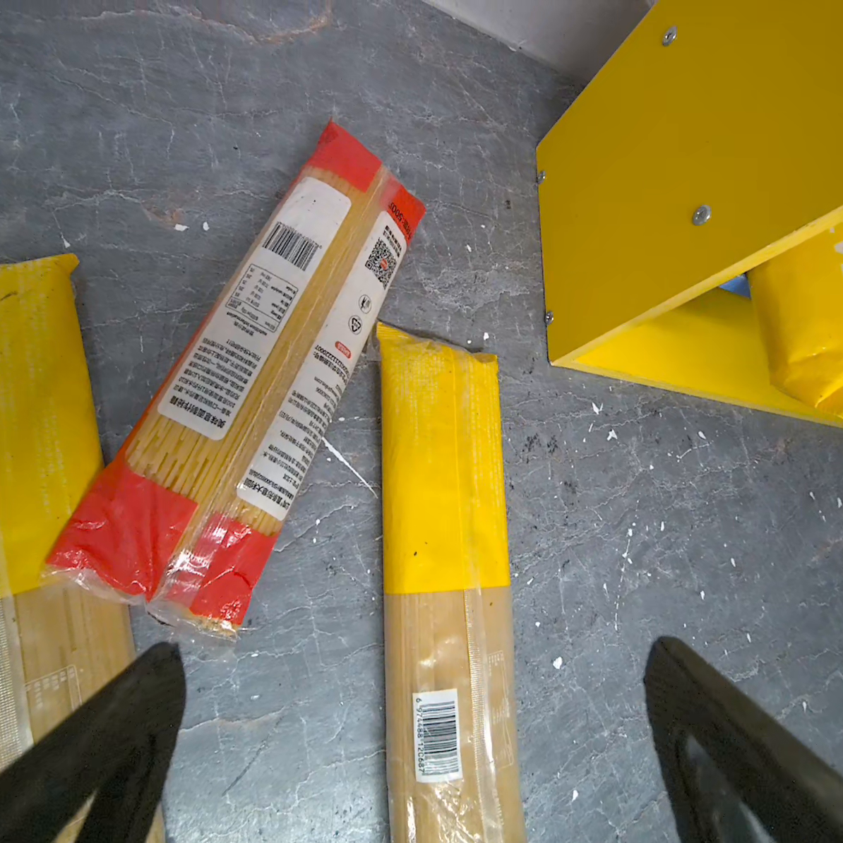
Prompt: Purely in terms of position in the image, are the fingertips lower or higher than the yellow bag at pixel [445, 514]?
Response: The fingertips are lower in the image.

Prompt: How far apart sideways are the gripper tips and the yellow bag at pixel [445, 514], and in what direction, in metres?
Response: Probably 0.02 m to the right.

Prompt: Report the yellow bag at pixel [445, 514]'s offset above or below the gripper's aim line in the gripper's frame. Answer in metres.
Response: Move 0.10 m down.

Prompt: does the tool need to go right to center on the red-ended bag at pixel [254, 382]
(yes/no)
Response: No.

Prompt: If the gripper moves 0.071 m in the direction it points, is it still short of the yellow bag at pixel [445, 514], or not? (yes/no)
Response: Yes.

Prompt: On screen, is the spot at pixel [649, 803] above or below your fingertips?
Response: The spot at pixel [649, 803] appears below the fingertips in the image.

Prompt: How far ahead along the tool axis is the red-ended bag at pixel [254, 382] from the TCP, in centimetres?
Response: That'd be 17 cm.

